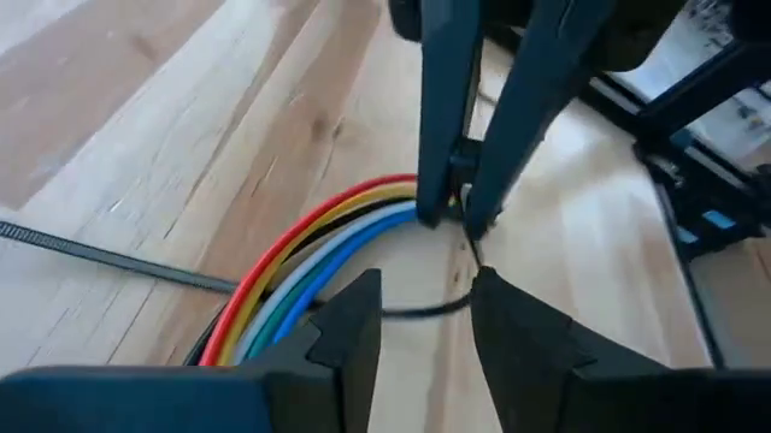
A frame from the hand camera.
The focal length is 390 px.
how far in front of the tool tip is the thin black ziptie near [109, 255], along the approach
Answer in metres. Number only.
0.026
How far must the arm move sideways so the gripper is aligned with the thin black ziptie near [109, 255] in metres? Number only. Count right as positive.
-0.108
